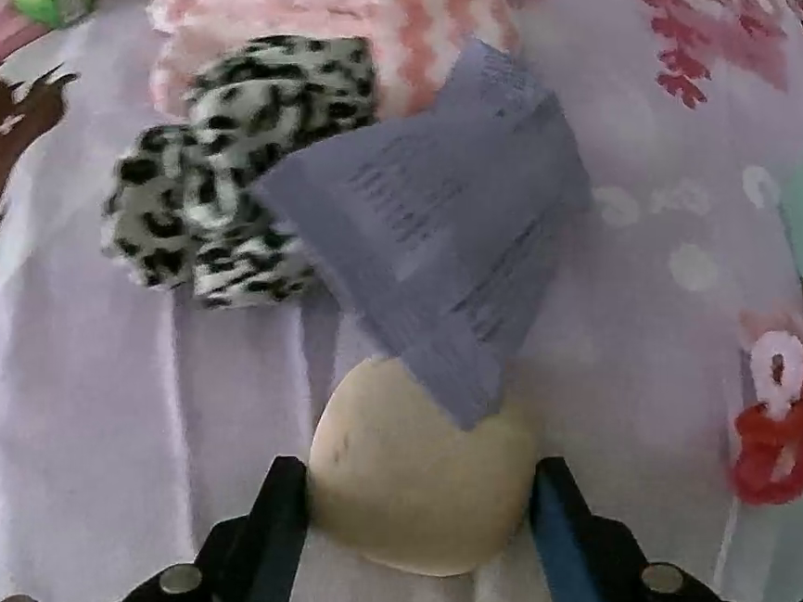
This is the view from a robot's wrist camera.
With pixel x increasing to the right, is the black-and-white leopard-print scrunchie's x-coordinate minus the image centre's x positive or negative? Return JSON. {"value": "negative"}
Suppose I rotate this shot 90° counterclockwise to make it portrait. Will the beige soft ball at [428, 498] sit lower or higher in the frame than the black-and-white leopard-print scrunchie? Return JSON. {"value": "higher"}
